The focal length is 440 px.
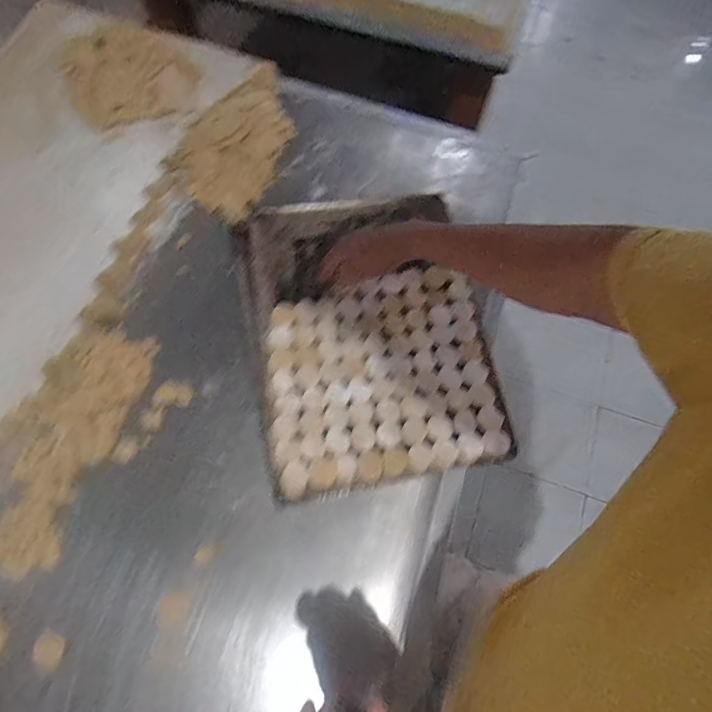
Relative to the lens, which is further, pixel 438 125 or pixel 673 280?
pixel 438 125

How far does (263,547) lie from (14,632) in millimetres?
285

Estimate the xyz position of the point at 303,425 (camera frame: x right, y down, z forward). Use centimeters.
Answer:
(-6.9, 9.1, 57.3)

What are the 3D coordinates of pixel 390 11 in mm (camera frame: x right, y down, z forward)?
(78, -770, 974)

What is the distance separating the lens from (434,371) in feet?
1.97

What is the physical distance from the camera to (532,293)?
46.2 centimetres

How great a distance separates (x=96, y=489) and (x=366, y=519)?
13.68 inches

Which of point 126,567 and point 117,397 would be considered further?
point 117,397

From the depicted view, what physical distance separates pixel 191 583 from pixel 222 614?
53 millimetres

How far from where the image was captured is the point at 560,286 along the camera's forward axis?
1.427ft

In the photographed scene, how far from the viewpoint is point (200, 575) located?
0.54 meters

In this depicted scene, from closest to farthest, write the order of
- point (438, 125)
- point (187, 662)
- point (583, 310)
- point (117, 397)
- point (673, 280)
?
point (673, 280), point (583, 310), point (187, 662), point (117, 397), point (438, 125)

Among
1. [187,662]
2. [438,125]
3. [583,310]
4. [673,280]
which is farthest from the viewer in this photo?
[438,125]

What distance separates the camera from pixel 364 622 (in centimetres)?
50.6

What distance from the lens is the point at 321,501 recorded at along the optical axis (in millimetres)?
558

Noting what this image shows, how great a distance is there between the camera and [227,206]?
0.72 metres

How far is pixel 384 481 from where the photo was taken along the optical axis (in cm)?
55.9

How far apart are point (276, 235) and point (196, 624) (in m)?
0.56

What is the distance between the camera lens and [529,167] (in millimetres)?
832

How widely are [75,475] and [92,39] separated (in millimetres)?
665

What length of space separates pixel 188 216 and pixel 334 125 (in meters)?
0.32

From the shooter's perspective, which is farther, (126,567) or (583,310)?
(126,567)

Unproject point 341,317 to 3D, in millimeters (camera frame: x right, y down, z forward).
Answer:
(-21, -55, 625)
